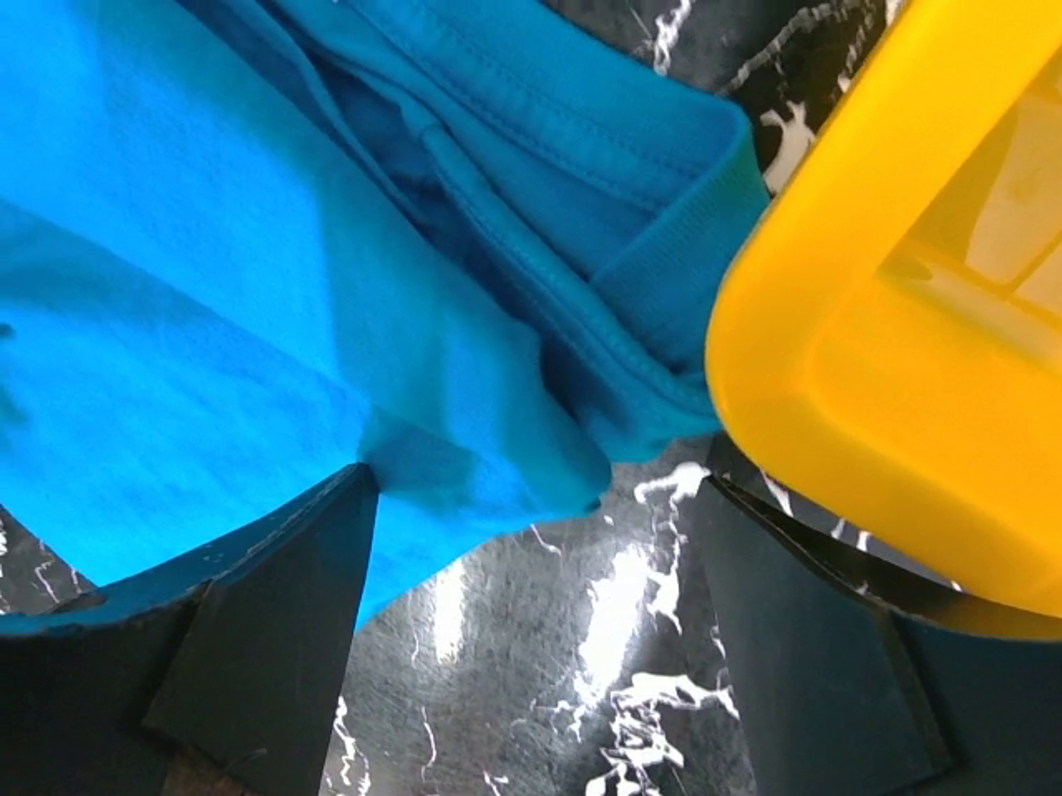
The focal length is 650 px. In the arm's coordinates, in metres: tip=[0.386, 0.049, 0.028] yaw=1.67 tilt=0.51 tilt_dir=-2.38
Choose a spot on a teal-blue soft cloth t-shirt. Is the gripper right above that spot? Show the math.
Teal-blue soft cloth t-shirt: pixel (418, 239)
Where the gripper would land: (529, 489)
Offset right in the picture ≈ -0.014 m
Offset up in the picture ≈ 0.060 m
Picture right, in the arm's axes = (cos(yaw), sin(yaw)) = (cos(1.67), sin(1.67)) = (-0.099, 0.995)
Picture up, in the arm's axes = (-sin(yaw), cos(yaw)) = (-0.995, -0.099)
Move = offset right × picture right + offset up × picture up = -0.014 × (-0.099, 0.995) + 0.060 × (-0.995, -0.099) = (-0.058, -0.020) m
Target = tip + move = (0.386, 0.049) + (-0.058, -0.020) = (0.328, 0.029) m
Length of the move = √((-0.058)² + (-0.020)²) = 0.061 m
Lined up (within 0.02 m)? 0.061 ≥ 0.02, so no
